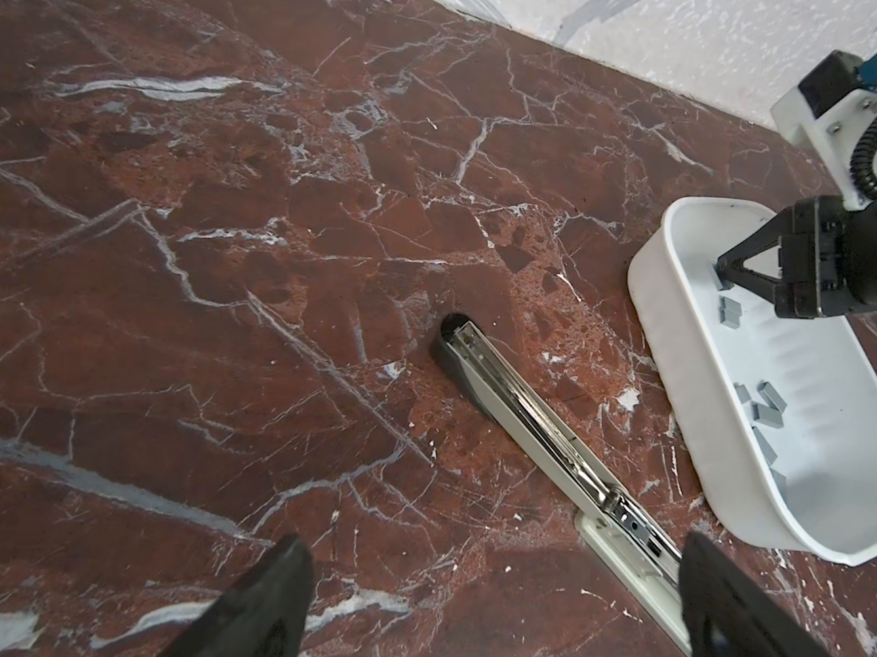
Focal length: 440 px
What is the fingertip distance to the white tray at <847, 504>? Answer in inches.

I'd put it at 14.4 inches.

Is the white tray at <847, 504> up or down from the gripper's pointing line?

Shift down.

